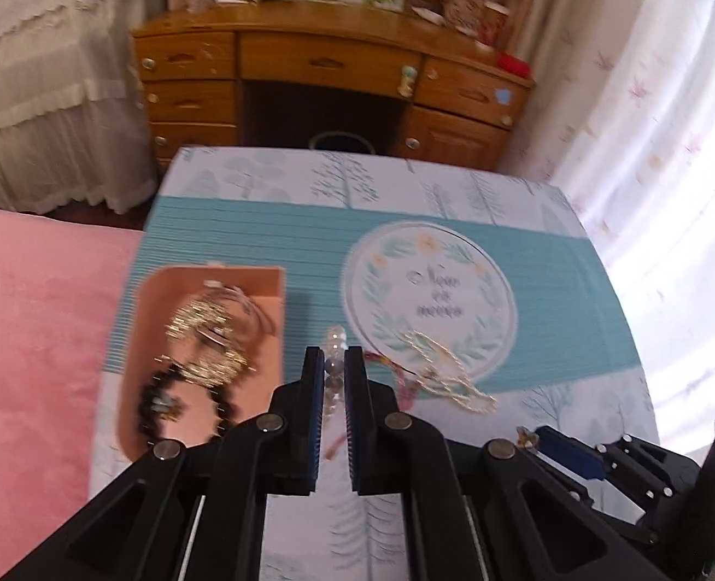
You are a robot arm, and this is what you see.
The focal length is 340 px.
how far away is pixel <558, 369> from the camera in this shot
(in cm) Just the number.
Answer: 34.1
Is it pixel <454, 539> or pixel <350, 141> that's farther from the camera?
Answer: pixel <350, 141>
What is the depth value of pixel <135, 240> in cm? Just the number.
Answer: 47.4
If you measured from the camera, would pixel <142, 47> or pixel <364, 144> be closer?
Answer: pixel <142, 47>
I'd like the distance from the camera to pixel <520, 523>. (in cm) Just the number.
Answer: 4.6
